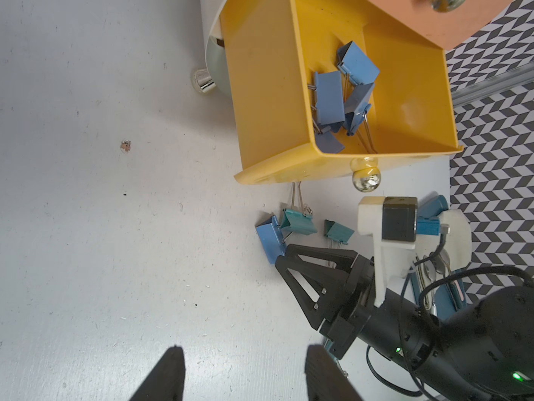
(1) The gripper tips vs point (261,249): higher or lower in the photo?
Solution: lower
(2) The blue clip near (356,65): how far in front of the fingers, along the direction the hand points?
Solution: 244 millimetres
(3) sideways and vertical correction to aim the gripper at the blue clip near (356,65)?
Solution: 133 millimetres to the right and 92 millimetres up
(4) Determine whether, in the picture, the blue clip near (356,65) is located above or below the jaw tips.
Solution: above
